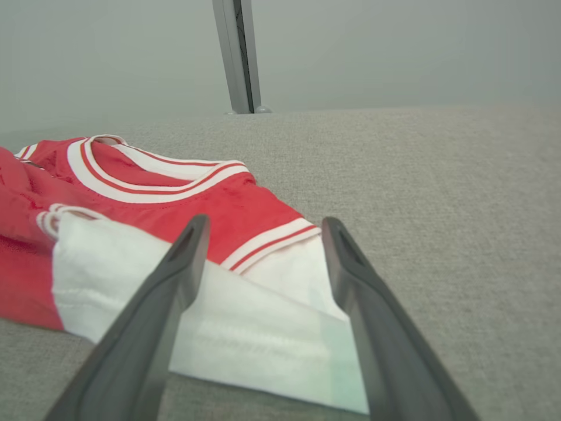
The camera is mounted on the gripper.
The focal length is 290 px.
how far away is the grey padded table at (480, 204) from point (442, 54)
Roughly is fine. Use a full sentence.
Point (442, 54) and the grey padded table at (480, 204) are 468 mm apart.
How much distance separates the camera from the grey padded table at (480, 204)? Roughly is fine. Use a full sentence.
The grey padded table at (480, 204) sits 180 mm from the camera.
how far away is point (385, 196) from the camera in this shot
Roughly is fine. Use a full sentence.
The distance from the camera to point (385, 196) comes out to 189 mm.
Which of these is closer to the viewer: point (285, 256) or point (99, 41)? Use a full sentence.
Between point (285, 256) and point (99, 41), the one more in the foreground is point (285, 256).
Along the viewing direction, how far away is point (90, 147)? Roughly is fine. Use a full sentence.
The depth at point (90, 147) is 217 mm.
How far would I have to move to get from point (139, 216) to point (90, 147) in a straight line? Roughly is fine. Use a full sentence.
Between point (139, 216) and point (90, 147), the distance is 94 mm.
